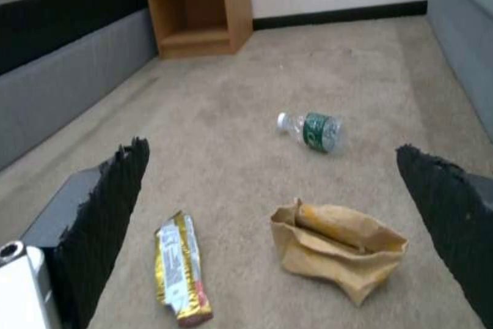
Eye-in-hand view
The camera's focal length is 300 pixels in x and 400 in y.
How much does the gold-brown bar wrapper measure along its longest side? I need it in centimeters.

16.4 cm

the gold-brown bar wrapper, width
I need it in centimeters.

7.2 cm

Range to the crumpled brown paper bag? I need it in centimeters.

44.0 cm

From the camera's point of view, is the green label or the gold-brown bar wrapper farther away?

The green label

